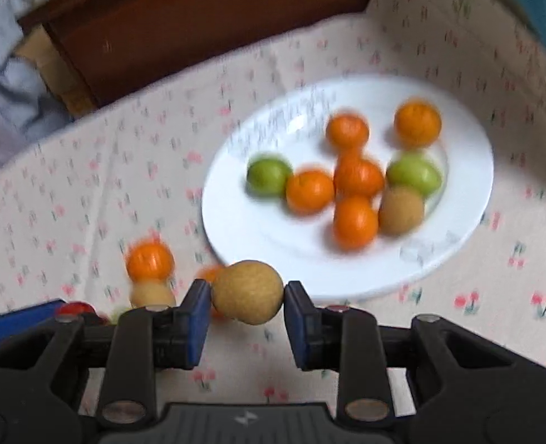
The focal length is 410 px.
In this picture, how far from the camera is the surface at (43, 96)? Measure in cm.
Somewhere near 63.8 centimetres.
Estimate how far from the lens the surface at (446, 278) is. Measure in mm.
Looks like 215 millimetres.
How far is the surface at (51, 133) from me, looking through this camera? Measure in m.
Close to 0.684 metres.
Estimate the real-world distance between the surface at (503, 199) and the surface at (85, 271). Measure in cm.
I get 30.9 centimetres.
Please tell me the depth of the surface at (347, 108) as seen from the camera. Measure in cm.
Somewhere near 32.2 centimetres.
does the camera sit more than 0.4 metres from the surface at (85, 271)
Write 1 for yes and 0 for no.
0
